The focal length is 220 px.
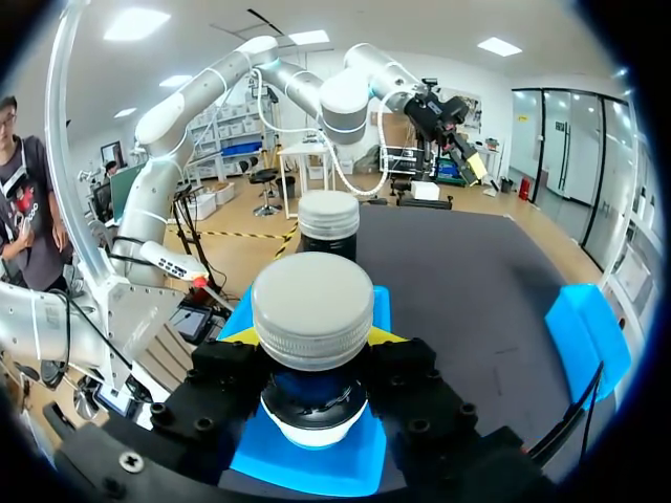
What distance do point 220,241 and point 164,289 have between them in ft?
5.967

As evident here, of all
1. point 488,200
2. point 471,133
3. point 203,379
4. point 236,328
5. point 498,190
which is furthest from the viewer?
point 471,133

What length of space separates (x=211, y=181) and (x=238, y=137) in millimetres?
1041

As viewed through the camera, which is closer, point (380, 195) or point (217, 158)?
point (380, 195)

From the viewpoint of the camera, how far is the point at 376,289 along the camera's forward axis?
250mm

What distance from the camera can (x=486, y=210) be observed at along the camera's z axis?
2444 mm

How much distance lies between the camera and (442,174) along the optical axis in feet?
11.339

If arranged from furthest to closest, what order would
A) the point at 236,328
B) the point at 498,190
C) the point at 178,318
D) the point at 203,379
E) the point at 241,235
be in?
1. the point at 498,190
2. the point at 241,235
3. the point at 178,318
4. the point at 236,328
5. the point at 203,379

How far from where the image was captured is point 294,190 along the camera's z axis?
9.417 feet

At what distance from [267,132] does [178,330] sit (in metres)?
3.986

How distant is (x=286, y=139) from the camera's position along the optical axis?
3.890 m

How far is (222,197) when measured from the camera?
2898 mm

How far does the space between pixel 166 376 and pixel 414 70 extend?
4.969 metres

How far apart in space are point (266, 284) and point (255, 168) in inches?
145.33

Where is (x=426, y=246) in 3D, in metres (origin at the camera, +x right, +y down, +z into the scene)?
(0.228, 0.003, 0.455)

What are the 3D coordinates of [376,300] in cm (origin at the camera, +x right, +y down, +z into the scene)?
(6.2, 6.4, 24.9)

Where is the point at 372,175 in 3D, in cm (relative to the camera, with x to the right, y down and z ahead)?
(87.5, -124.0, 374.6)

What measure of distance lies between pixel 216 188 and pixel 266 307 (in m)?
3.409

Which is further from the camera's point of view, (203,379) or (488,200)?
(488,200)

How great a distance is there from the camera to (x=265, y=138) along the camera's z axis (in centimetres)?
374.5

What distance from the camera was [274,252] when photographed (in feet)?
6.028

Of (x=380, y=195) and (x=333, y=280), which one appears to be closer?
(x=333, y=280)

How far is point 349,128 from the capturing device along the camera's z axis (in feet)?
1.400
